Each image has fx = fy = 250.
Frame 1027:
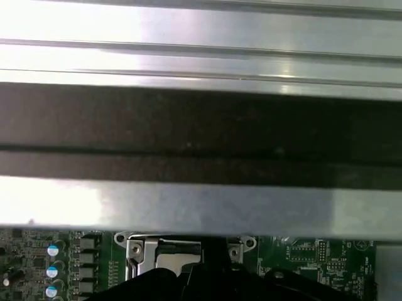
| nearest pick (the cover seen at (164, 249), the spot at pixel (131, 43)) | The cover seen at (164, 249). |
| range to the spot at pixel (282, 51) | 208 millimeters. |
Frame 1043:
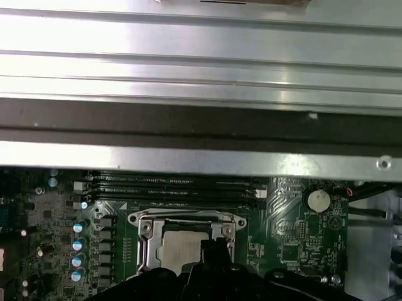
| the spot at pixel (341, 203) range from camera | 221 millimeters. |
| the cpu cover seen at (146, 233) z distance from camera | 211 millimeters. |
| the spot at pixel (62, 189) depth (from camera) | 214 millimeters. |
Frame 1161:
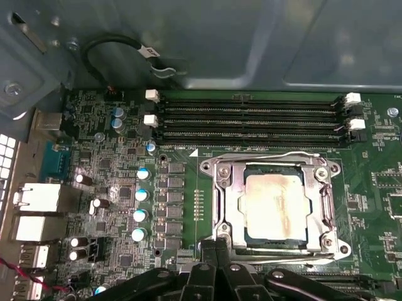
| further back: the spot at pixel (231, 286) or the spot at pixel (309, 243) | The spot at pixel (309, 243). |
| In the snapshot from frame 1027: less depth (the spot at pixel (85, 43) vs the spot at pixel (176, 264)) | The spot at pixel (176, 264). |
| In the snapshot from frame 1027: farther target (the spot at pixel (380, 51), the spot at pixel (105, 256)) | The spot at pixel (380, 51). |
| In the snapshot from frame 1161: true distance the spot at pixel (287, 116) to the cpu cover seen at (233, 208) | 82 millimeters. |
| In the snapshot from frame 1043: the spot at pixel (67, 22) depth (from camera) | 238 millimeters. |
